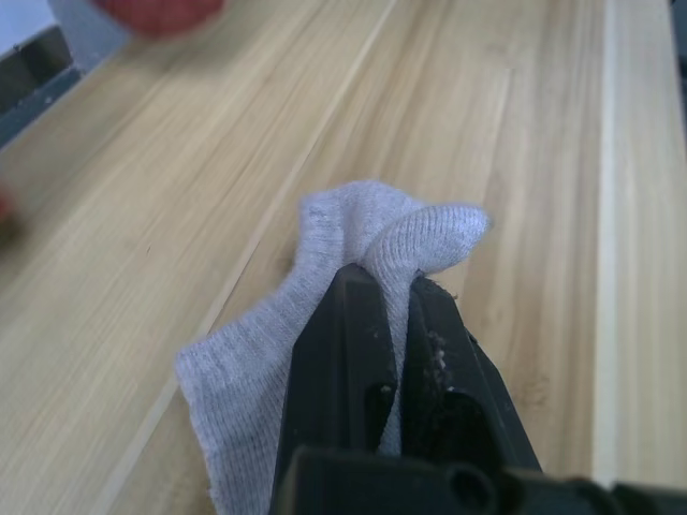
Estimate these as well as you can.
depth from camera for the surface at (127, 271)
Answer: 14.4cm
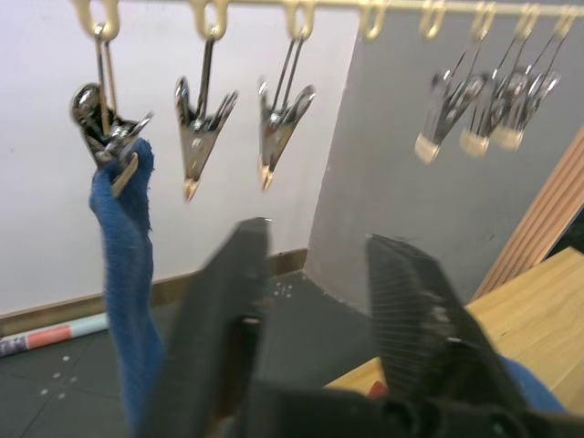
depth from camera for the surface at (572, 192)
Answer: 44.2cm
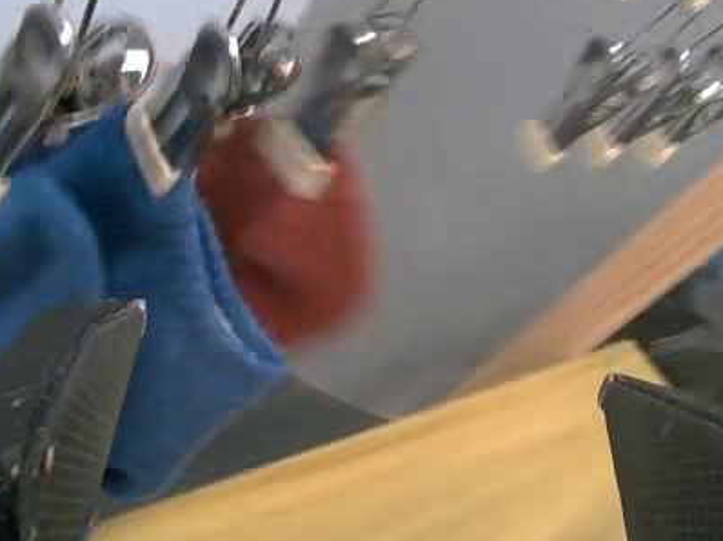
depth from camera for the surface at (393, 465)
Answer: 38.4cm
